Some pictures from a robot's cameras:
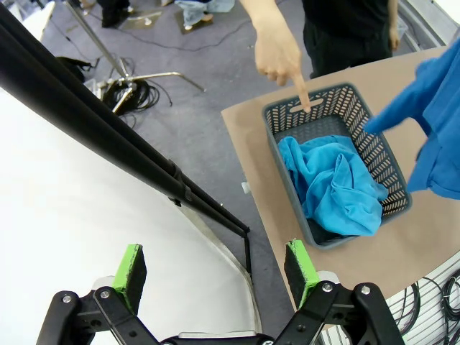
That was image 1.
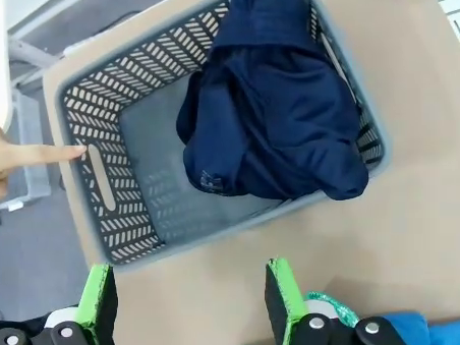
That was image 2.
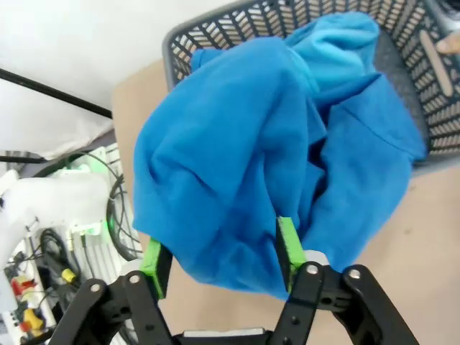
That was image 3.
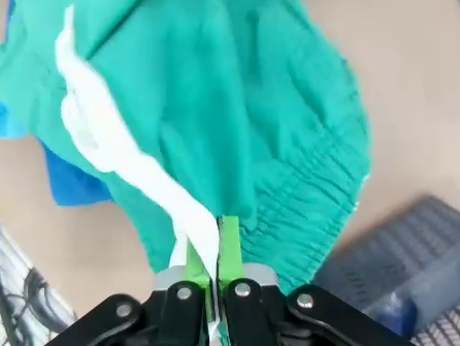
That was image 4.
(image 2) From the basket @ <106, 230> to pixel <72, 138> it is 111mm.
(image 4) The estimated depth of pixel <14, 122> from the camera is 331mm.
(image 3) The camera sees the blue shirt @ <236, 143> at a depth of 146mm.
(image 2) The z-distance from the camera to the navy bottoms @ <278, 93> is 337mm.
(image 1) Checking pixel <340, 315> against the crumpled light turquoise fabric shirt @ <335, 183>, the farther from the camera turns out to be the crumpled light turquoise fabric shirt @ <335, 183>.
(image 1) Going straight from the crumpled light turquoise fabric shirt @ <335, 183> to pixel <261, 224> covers 981mm.
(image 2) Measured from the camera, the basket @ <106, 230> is 386mm away.
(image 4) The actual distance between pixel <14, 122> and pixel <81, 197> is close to 106mm.
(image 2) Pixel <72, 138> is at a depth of 395mm.
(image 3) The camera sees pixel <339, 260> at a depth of 173mm.
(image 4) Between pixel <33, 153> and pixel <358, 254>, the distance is 377mm.
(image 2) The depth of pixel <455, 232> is 391mm.
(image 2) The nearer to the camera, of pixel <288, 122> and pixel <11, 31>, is pixel <288, 122>.
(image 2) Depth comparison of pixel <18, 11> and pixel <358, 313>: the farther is pixel <18, 11>.
